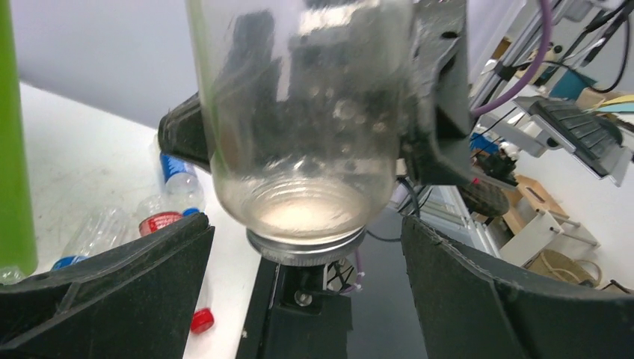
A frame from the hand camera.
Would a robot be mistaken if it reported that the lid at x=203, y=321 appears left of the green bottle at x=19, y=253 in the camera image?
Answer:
Yes
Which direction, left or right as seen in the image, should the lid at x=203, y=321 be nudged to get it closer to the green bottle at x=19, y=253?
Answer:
Left
